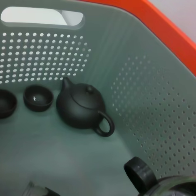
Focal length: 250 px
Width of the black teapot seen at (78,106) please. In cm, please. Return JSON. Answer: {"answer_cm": 8.4}
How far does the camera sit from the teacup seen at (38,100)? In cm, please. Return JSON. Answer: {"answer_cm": 40.1}
